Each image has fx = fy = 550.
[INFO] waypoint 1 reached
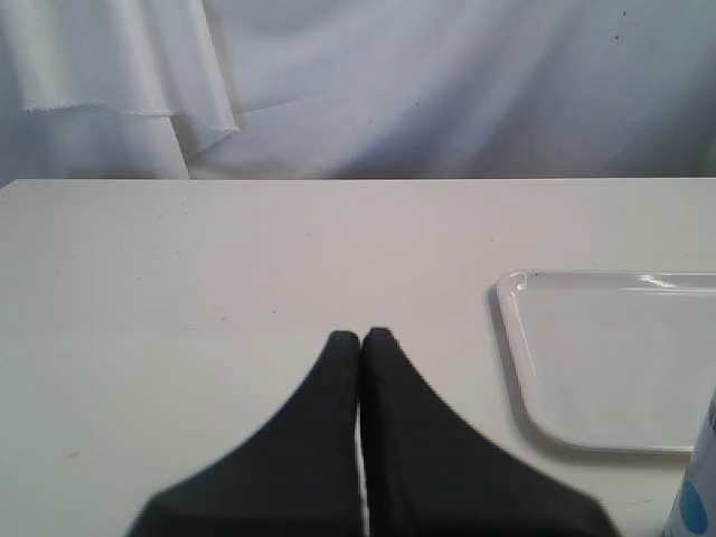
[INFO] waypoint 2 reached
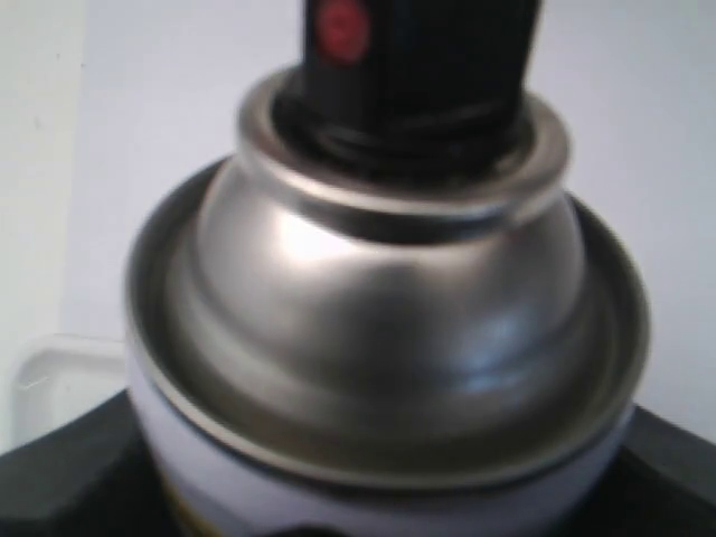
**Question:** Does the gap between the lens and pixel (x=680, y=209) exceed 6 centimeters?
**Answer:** Yes.

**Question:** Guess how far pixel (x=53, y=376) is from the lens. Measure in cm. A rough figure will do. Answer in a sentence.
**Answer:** Seen from the camera, pixel (x=53, y=376) lies at a depth of 24 centimeters.

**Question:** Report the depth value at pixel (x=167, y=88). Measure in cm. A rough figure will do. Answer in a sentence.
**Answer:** Looking through the camera, pixel (x=167, y=88) is about 21 centimeters away.

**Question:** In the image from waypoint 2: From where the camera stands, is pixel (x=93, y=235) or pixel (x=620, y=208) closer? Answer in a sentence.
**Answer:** Between pixel (x=620, y=208) and pixel (x=93, y=235), the nearer to the camera turns out to be pixel (x=620, y=208).

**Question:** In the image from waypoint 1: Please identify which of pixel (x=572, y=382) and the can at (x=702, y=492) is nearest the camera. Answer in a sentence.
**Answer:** Of pixel (x=572, y=382) and the can at (x=702, y=492), the camera is closer to the can at (x=702, y=492).

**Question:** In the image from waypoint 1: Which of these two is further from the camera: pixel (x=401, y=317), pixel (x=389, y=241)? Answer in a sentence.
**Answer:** Of pixel (x=401, y=317) and pixel (x=389, y=241), the more distant from the viewpoint is pixel (x=389, y=241).

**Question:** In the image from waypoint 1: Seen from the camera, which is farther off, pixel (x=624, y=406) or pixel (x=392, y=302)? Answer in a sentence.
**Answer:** Checking pixel (x=624, y=406) against pixel (x=392, y=302), the farther from the camera turns out to be pixel (x=392, y=302).

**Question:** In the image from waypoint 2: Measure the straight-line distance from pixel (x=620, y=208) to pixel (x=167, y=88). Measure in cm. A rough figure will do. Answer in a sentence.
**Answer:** The distance from pixel (x=620, y=208) to pixel (x=167, y=88) is 16 centimeters.

